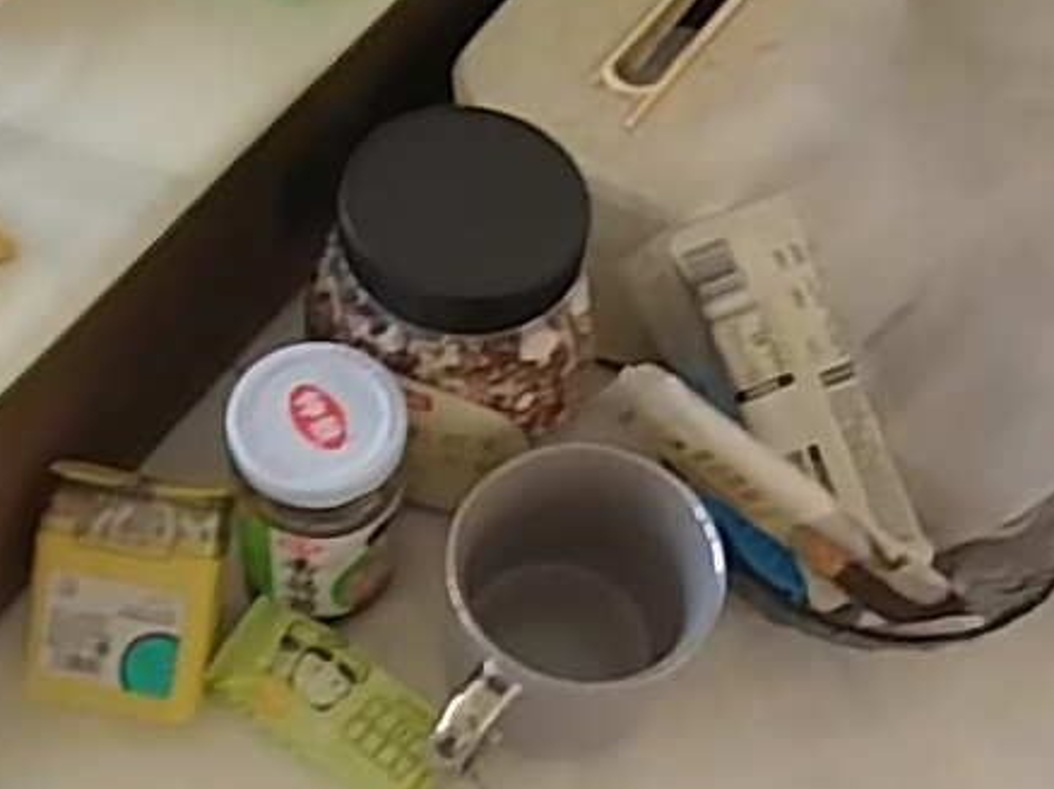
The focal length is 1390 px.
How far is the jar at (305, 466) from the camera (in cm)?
50.7
